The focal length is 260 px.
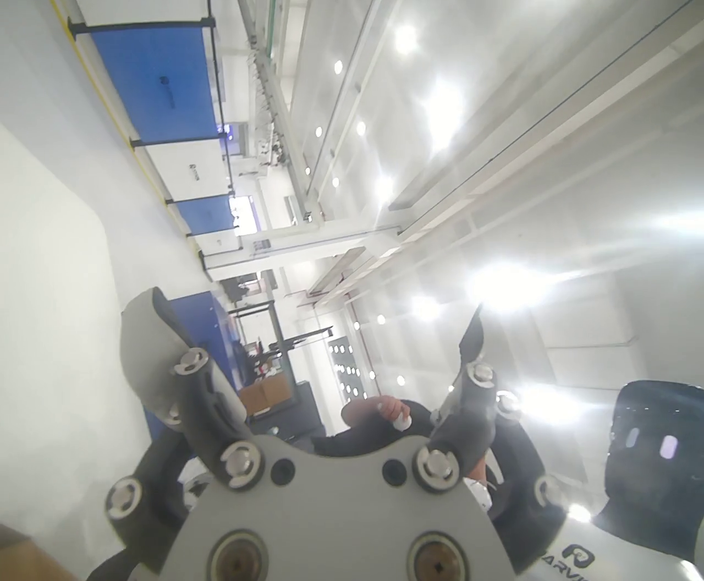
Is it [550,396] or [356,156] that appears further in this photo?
[356,156]

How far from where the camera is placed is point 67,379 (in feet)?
1.160

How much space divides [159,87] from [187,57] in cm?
48.7

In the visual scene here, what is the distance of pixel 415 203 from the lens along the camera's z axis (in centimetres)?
758.6

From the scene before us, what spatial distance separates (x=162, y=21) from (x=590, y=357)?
734.5 cm

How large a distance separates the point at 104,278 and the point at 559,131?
5671 millimetres

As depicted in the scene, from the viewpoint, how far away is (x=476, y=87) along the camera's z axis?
444.8 centimetres

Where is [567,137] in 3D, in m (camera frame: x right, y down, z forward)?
(3.723, -2.522, 4.072)

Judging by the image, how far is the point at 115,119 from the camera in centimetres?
269.0

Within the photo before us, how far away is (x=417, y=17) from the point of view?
4328 mm

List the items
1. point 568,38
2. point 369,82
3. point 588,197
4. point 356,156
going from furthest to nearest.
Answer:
point 356,156 > point 369,82 > point 588,197 > point 568,38

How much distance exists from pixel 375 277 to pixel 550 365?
5.635 metres

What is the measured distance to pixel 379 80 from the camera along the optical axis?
5.501 metres

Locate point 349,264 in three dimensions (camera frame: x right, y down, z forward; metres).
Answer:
(0.289, -0.937, 9.580)

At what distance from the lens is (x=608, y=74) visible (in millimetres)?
2914

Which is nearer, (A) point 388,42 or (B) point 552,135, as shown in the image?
(B) point 552,135

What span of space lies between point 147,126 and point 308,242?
4.693 metres

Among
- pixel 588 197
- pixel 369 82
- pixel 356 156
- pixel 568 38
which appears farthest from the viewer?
pixel 356 156

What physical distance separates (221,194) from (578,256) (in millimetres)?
6370

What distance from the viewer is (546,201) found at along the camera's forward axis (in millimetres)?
4676

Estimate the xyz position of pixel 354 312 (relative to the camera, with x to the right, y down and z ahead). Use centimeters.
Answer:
(52.1, 88.2, 1067.2)

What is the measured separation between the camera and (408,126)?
18.791 ft

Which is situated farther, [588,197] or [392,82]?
[392,82]
